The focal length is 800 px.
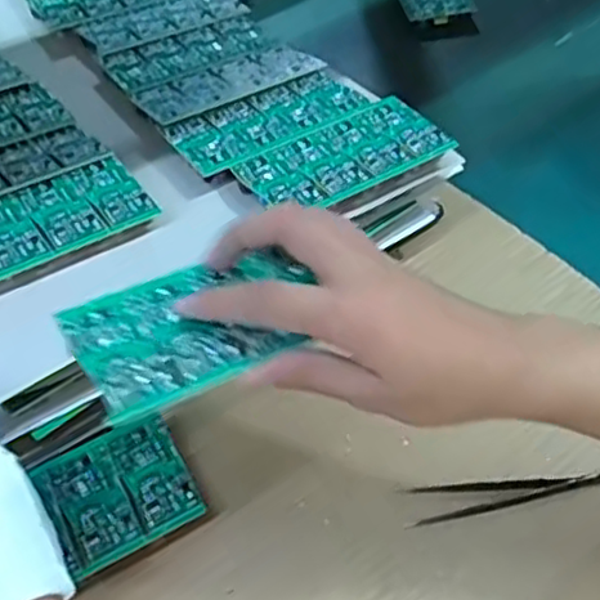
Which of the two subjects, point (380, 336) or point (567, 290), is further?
point (567, 290)

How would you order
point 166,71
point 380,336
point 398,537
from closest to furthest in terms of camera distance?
1. point 380,336
2. point 398,537
3. point 166,71

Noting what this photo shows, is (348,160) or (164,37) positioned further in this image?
(164,37)

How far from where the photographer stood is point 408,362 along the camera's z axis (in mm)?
369

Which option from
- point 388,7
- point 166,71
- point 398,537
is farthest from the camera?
point 388,7

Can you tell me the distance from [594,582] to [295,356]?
20.6cm

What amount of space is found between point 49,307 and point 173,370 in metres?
0.13

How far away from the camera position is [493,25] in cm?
82.9

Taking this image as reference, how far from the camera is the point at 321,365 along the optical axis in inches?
15.08

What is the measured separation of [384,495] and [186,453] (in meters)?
0.12

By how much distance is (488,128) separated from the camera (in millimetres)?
703

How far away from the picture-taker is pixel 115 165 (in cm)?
53.2

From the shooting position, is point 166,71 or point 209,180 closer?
point 209,180

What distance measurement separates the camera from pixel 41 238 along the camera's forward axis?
1.593 feet

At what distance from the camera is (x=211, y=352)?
1.265ft

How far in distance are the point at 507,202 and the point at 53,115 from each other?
0.37m

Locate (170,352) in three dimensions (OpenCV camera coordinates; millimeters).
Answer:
(-60, 24, 385)

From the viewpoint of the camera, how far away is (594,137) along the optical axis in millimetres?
669

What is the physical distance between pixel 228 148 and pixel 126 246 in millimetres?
97

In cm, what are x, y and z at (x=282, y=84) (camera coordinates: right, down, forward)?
(-1.3, -16.2, 59.4)

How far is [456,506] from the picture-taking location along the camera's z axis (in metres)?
0.46

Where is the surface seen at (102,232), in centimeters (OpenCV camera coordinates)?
(-11.9, -4.1, 49.3)

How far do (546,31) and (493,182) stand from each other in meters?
0.26
